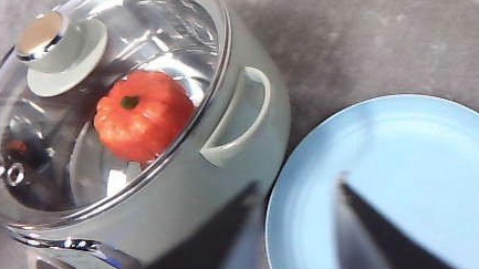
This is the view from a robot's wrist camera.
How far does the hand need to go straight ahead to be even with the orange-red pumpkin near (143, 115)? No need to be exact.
approx. 25 cm
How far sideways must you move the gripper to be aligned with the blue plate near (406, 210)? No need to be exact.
right 8 cm
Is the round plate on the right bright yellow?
No, the plate is light blue.
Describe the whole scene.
A pale pot with a see-through lid stands on a grey surface, and an orange-red pumpkin-like object with a dark green stem is visible through the lid. A light blue plate lies to the right of the pot. Dark, blurry gripper fingers reach in from the bottom edge.
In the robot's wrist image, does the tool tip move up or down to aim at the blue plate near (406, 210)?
down
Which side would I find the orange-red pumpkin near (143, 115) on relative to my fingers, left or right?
left
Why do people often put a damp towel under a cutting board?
It helps keep the board from sliding around while they chop.
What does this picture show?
It shows a gripper near a lidded pot holding an orange-red pumpkin-like object, with a light blue plate beside it.
